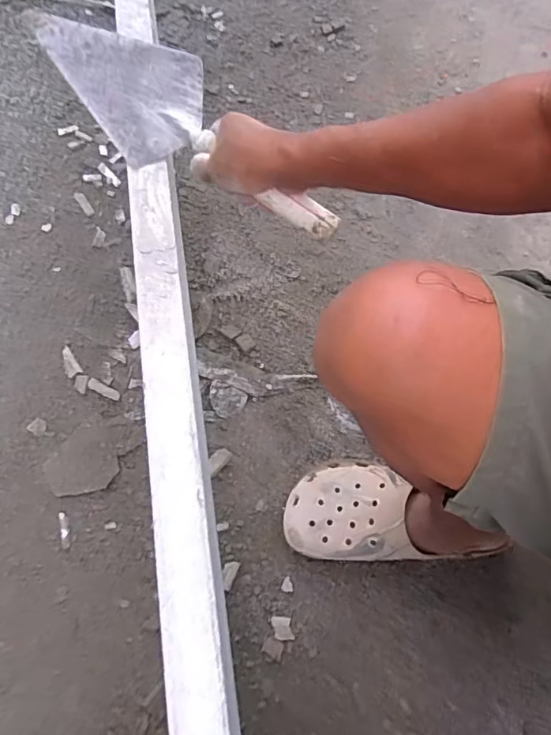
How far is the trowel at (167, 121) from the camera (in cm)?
54.0
